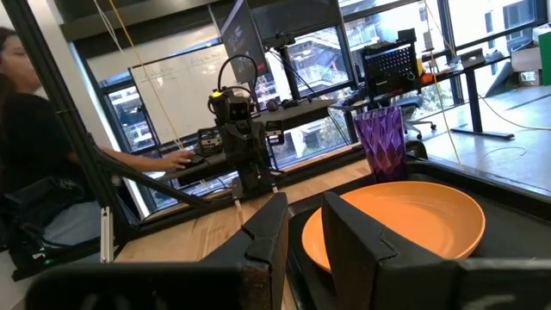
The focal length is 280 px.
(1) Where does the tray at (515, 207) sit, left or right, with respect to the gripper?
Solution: Right
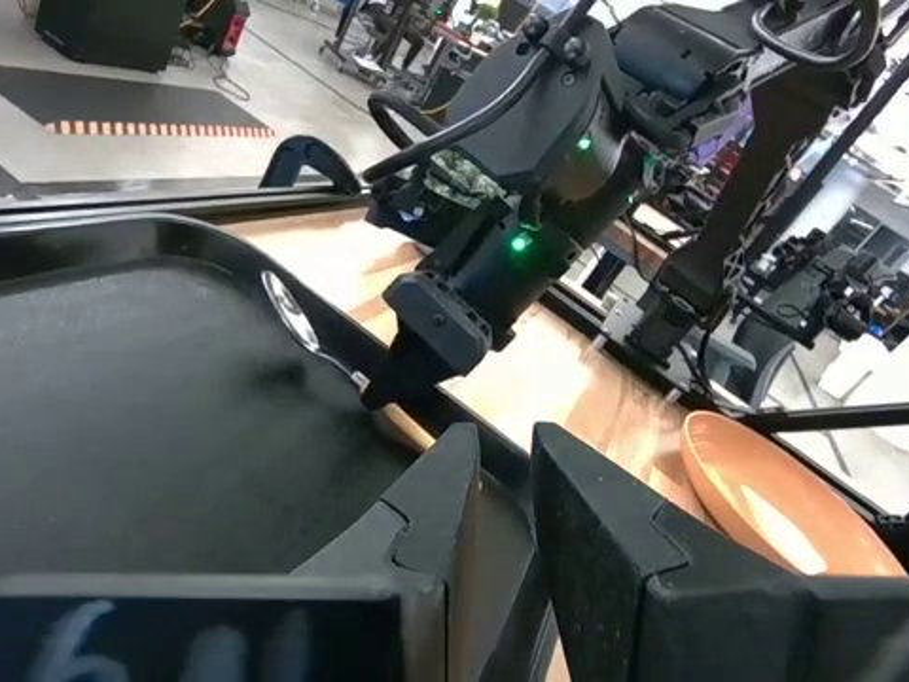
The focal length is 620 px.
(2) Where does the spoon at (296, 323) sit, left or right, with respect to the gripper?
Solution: Left
